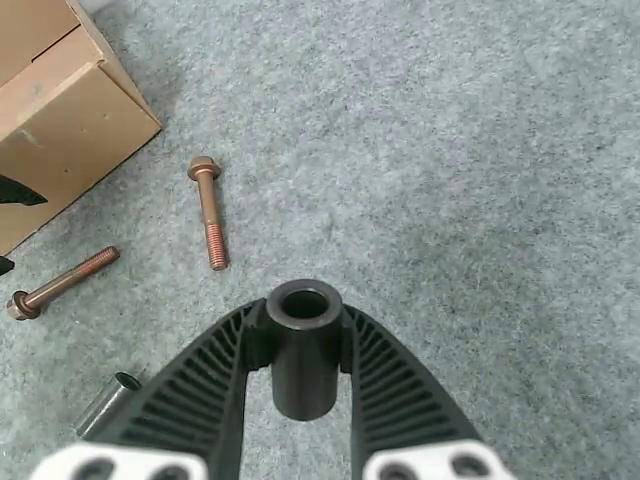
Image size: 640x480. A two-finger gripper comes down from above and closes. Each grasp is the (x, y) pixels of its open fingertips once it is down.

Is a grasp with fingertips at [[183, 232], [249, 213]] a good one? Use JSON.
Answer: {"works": true}

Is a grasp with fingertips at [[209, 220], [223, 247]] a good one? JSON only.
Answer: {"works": false, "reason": "too_narrow"}

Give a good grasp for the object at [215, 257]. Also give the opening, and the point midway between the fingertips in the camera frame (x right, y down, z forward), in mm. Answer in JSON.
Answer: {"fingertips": [[190, 220], [237, 207]], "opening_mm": 33, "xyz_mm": [-73, -16, 284]}

